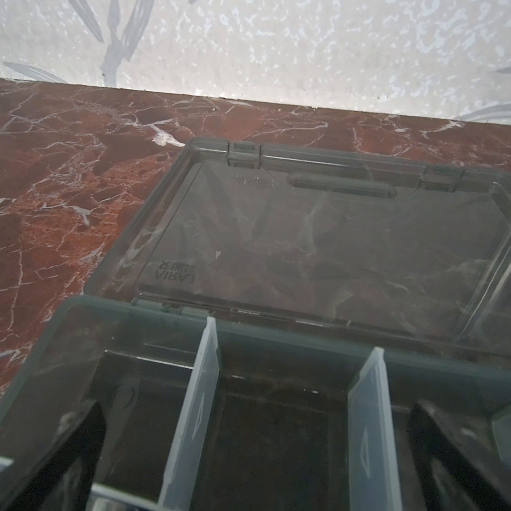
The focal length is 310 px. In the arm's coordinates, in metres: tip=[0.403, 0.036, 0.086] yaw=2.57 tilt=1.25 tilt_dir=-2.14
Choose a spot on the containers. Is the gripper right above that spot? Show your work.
Containers: pixel (271, 442)
Going straight down, the gripper lands at: (253, 466)
Gap right in the image ≈ 0.008 m
Gap up in the image ≈ 0.009 m
Image right, in the arm's axes = (cos(yaw), sin(yaw)) = (cos(2.57), sin(2.57)) = (-0.841, 0.541)
Image up, in the arm's axes = (-sin(yaw), cos(yaw)) = (-0.541, -0.841)
Move = gap right * image right + gap up * image up = 0.008 * (-0.841, 0.541) + 0.009 * (-0.541, -0.841) = (-0.012, -0.003) m
New position = tip + move = (0.403, 0.036) + (-0.012, -0.003) = (0.391, 0.033) m
Length of the move = sqrt((-0.012)^2 + (-0.003)^2) = 0.012 m
Lined up (within 0.02 m)? 0.012 < 0.02, so yes
